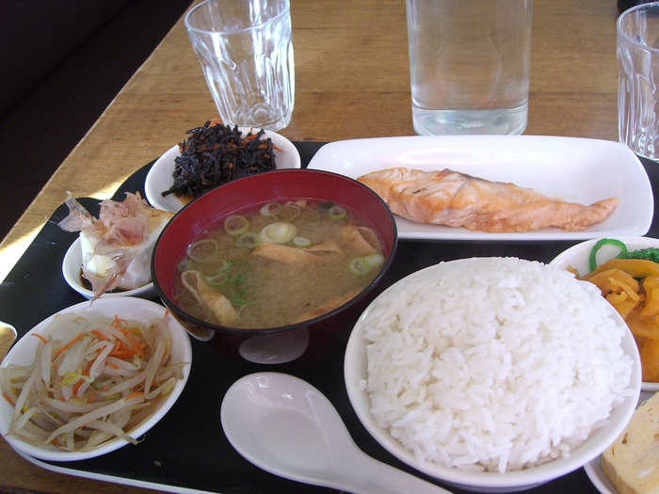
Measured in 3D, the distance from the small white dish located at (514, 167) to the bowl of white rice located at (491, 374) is 19.2 centimeters.
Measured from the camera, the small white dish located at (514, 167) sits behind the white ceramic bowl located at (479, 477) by 17.9 centimeters.
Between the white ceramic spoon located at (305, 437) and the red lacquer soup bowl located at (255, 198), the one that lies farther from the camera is the red lacquer soup bowl.
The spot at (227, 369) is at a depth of 40.5 centimeters.
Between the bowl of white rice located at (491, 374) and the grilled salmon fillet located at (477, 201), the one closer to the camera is the bowl of white rice.
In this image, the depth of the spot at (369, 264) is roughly 41.2 centimeters.
